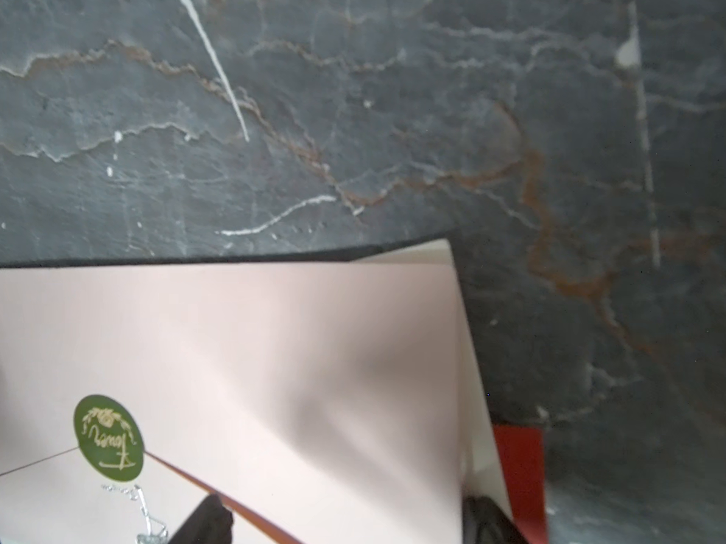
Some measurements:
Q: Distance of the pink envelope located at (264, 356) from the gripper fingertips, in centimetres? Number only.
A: 4.2
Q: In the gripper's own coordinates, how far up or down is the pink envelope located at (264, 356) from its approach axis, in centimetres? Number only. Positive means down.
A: -2.4
